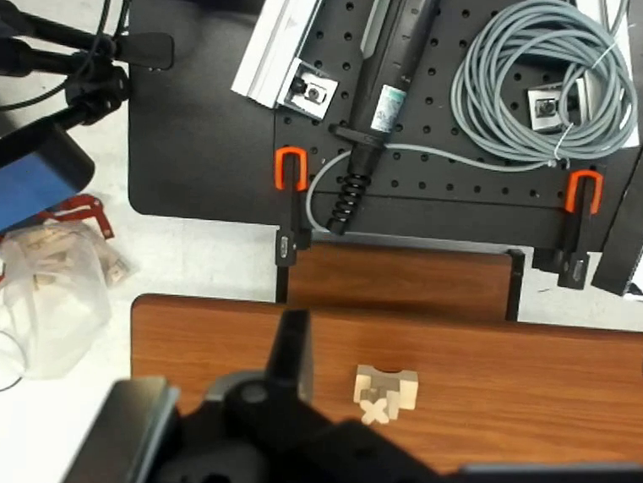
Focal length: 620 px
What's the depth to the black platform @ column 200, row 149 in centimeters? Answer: 59.9 cm
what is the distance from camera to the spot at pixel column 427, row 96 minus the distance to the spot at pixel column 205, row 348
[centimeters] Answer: -10.8 cm
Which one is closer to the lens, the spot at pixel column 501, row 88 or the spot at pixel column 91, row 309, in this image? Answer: the spot at pixel column 501, row 88
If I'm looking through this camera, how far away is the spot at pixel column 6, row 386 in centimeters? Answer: 157.4 cm
